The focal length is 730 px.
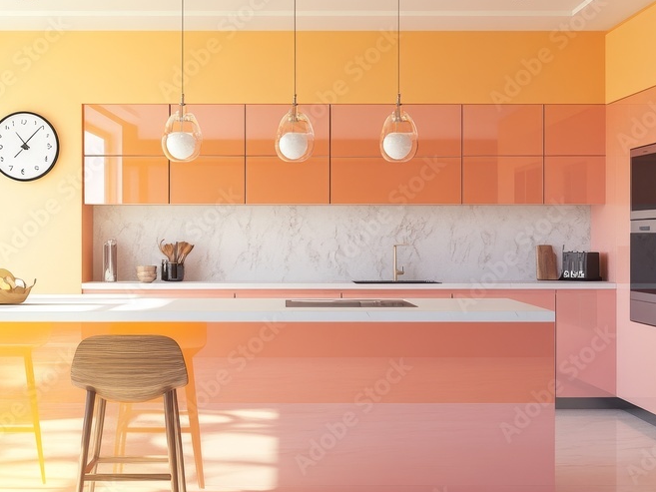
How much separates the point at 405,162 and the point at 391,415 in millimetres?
2645

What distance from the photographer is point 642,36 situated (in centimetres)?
521

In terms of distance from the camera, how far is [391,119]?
3821mm

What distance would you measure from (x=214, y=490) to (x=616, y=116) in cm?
405

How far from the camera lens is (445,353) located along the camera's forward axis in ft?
11.2

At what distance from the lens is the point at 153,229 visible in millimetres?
5782

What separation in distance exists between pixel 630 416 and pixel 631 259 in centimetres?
113

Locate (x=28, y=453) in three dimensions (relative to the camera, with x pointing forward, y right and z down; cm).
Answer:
(330, -139, 97)

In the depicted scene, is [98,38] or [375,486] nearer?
[375,486]

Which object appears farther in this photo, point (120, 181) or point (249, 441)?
point (120, 181)

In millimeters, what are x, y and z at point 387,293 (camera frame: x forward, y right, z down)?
(5242, 423, 341)

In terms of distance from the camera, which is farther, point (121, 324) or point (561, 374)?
point (561, 374)

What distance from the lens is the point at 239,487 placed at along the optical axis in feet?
11.2

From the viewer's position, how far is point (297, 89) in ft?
18.3

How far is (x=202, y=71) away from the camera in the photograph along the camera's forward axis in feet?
18.0

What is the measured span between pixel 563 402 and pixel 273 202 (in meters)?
2.65

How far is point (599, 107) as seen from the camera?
5758 mm

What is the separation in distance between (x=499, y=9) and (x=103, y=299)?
11.3ft

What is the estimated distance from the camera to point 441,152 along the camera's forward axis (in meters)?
5.62

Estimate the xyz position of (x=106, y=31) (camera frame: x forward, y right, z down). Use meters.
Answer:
(5.42, -1.68, -1.63)

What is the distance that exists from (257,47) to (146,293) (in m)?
2.05
